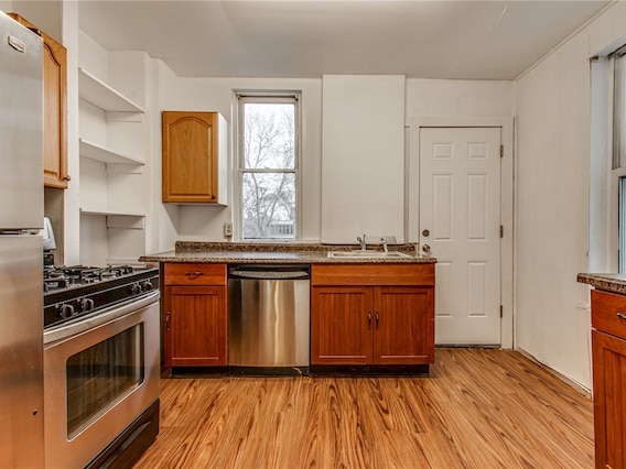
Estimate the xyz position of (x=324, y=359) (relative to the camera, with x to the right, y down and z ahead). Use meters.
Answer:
(0.09, 0.91, 2.56)

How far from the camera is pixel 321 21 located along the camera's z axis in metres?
2.34

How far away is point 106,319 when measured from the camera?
1445mm

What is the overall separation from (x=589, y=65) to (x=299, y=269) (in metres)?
2.40

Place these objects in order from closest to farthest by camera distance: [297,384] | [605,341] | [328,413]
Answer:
1. [605,341]
2. [328,413]
3. [297,384]

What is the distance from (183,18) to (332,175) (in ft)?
5.23

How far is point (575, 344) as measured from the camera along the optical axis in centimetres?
240

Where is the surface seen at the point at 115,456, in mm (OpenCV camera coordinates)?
(-824, 928, 1505)

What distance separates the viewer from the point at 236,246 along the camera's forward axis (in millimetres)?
3258

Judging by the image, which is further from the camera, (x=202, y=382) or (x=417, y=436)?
(x=202, y=382)

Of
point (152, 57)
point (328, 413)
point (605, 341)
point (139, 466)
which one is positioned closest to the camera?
point (605, 341)

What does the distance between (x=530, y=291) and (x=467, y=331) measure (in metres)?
0.66

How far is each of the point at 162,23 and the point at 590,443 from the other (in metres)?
3.55

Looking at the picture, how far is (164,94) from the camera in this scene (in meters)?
3.05

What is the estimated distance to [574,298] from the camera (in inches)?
95.4

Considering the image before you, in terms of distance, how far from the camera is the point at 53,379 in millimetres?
1193

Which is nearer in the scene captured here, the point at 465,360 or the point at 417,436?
the point at 417,436

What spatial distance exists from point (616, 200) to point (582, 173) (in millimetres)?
272

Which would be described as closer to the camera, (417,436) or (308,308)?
(417,436)

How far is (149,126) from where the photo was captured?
2.89 meters

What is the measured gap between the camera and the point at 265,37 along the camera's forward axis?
257 centimetres

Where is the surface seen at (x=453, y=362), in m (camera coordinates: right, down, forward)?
(1.16, 1.06, 2.87)

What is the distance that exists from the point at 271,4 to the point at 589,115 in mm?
2183
